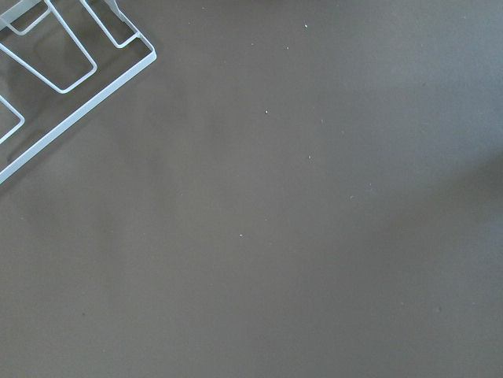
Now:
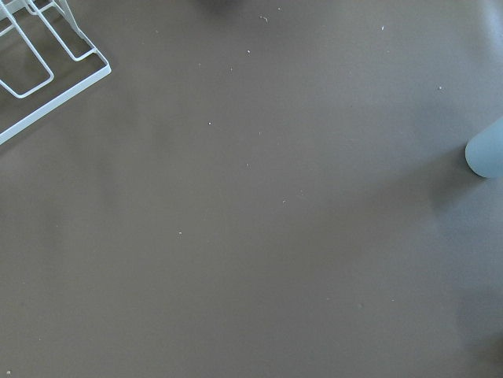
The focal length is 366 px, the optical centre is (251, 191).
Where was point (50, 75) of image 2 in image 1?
[93, 66]
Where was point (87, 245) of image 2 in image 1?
[145, 251]
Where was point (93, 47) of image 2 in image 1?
[136, 31]
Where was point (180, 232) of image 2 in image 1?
[241, 234]
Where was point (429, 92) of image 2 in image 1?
out of view
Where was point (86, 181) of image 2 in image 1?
[139, 182]
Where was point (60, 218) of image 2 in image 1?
[114, 223]
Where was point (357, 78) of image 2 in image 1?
[429, 51]
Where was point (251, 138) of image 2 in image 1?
[312, 126]
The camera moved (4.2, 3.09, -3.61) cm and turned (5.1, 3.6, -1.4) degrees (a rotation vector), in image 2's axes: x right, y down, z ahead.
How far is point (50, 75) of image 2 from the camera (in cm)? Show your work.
In image 1: (93, 66)
Lens distortion: small
Without the rotation = (93, 66) rotated by (-5.1, -3.6, 1.4) degrees = (72, 94)
Shift in x = 72 - 50 = 22 px
Pixels from centre = 72 - 251 = -179 px
Depth = (focal length * move right - pixels from centre * move ahead) / shift = (366 * 4.2 - (-179) * (-3.61)) / 22 = (1537.2 - 646.19) / 22 = 891.01 / 22 = 40.5 cm
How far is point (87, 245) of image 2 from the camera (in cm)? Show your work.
In image 1: (145, 251)
Lens distortion: small
Without the rotation = (145, 251) rotated by (-5.1, -3.6, 1.4) degrees = (115, 284)
Shift in y = 284 - 245 = 39 px
Pixels from centre = 284 - 191 = 93 px
Depth = (focal length * move down - pixels from centre * move ahead) / shift = (366 * 3.09 - 93 * (-3.61)) / 39 = (1130.94 - (-335.73)) / 39 = 1466.67 / 39 = 37.6 cm
